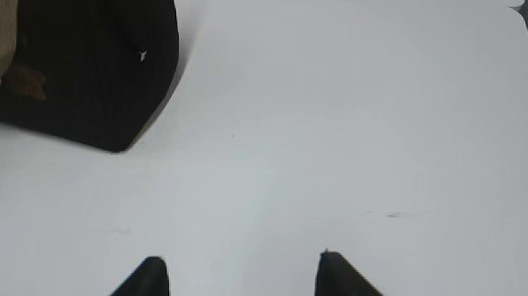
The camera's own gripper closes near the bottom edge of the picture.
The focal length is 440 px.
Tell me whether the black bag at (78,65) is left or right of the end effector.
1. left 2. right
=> 1
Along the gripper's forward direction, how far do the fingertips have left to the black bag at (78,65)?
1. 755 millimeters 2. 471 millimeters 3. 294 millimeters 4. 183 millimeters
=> 3
